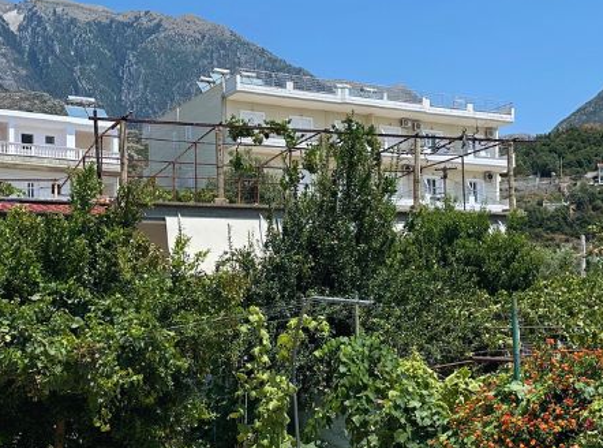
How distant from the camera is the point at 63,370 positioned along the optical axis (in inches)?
244

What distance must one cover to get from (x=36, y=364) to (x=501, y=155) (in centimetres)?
4969

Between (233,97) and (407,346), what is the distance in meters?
34.1

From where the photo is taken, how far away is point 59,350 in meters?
6.08

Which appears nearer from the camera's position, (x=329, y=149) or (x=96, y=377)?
(x=96, y=377)

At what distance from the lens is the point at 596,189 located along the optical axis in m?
71.0

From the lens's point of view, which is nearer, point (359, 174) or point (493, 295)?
point (359, 174)

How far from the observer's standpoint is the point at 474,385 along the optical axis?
26.1 feet

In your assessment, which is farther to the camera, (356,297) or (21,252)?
(356,297)

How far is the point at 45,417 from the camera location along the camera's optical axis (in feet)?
25.2

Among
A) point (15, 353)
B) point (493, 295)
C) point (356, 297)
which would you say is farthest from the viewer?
point (493, 295)

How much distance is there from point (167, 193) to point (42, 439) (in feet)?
29.2

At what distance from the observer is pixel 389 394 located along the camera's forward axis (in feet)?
27.7

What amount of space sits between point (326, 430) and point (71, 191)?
4344 millimetres

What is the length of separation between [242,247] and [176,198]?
6.93 ft

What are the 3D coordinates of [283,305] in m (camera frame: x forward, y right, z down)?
(10.57, -0.24, 1.06)

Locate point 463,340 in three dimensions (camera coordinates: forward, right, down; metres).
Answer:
(11.28, 2.23, 1.62)

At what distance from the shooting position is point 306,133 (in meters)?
16.7

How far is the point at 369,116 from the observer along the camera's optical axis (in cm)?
4827

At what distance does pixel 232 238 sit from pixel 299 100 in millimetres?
30592

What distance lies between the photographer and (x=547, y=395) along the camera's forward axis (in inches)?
256

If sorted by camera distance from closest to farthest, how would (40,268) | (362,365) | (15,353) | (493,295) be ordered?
(15,353)
(40,268)
(362,365)
(493,295)

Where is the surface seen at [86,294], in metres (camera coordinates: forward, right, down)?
(7.04, -1.86, 0.61)
